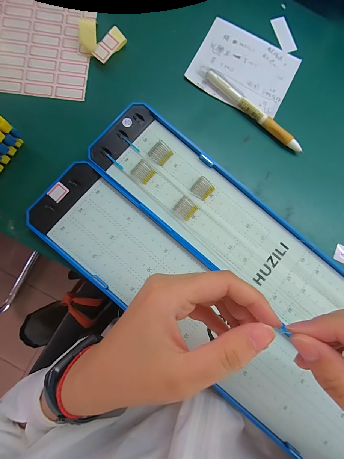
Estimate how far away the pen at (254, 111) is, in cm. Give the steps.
Edges: (202, 70), (301, 152)
True span across the view ≈ 14.6 cm
Apparent span = √((301 − 202)² + (152 − 70)²) = 129 px
Focal length ≈ 220 px
Depth = focal length × true span / apparent span = 220 × 14.6 / 129 = 24.9 cm
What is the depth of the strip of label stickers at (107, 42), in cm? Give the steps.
Edges: (78, 41), (127, 41)
True span across the view ≈ 5.3 cm
Apparent span = 127 − 78 = 49 px
Depth = focal length × true span / apparent span = 220 × 5.3 / 49 = 23.8 cm
